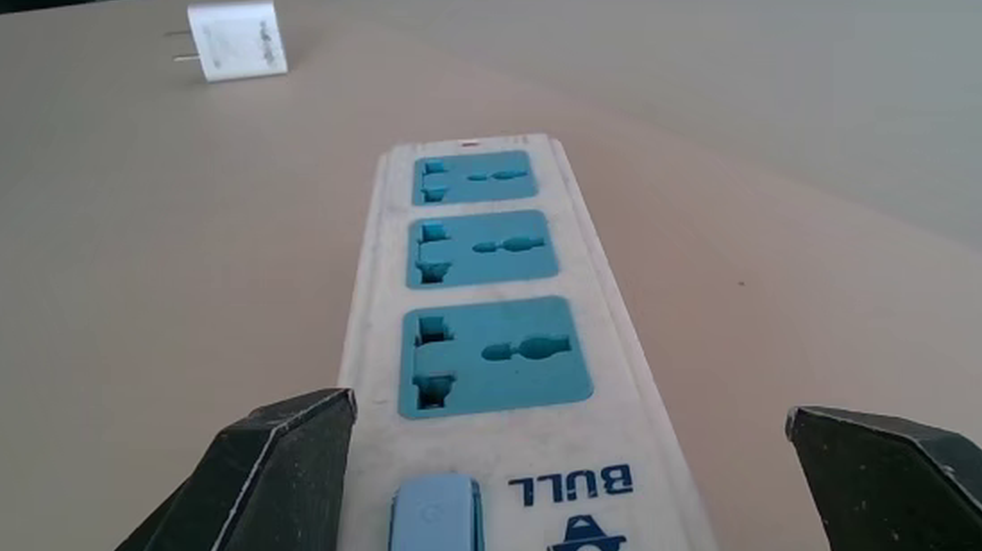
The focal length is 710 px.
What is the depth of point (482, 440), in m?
0.111
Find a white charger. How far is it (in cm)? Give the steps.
Pixel: (235, 42)
Edges: (226, 4), (233, 77)
Span in pixels = √((233 - 226)² + (77 - 4)²) = 73 px
True span ≈ 3.9 cm
Distance from the camera = focal length · true span / span in pixels = 710 · 3.9 / 73 = 37.9 cm
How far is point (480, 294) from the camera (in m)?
0.145
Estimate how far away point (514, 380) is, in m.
0.124
